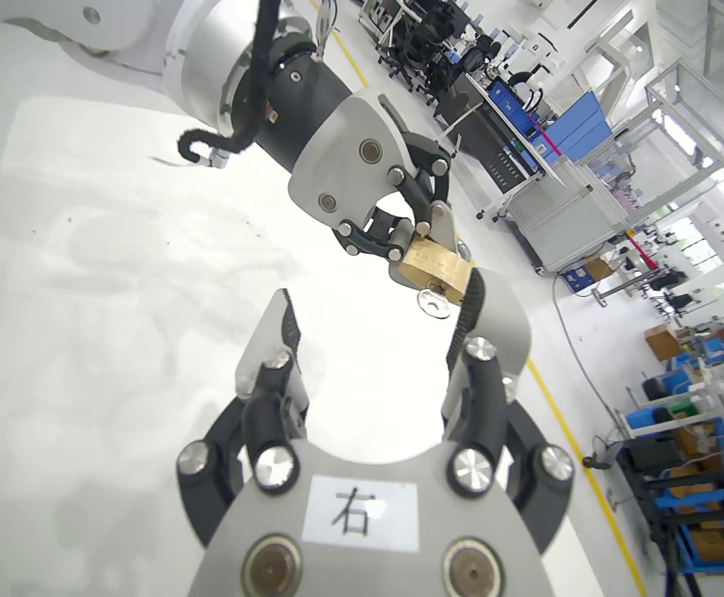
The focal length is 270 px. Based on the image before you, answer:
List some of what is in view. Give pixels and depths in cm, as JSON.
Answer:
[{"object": "lock", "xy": [435, 267], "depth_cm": 16.3}]

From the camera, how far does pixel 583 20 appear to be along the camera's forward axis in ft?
15.17

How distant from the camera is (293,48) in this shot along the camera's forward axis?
12.6cm

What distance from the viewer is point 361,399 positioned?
0.31 meters

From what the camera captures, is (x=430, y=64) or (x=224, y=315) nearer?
(x=224, y=315)

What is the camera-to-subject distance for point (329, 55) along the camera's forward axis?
2900mm

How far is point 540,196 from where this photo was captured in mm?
2905

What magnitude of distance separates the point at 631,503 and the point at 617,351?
6.584 ft

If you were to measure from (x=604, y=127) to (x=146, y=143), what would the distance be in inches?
332.31

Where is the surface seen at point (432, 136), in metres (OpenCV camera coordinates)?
(0.828, -1.874, 3.356)

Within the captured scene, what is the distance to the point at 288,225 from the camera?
0.39 meters

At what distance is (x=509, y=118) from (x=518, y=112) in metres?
0.09

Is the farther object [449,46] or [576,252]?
[449,46]

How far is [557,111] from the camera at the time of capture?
5825 millimetres

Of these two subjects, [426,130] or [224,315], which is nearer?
[224,315]

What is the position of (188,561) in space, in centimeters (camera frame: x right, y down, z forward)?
(-13.7, 21.0, 17.6)

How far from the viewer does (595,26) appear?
15.175 ft

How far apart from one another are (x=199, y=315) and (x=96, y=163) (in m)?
0.23
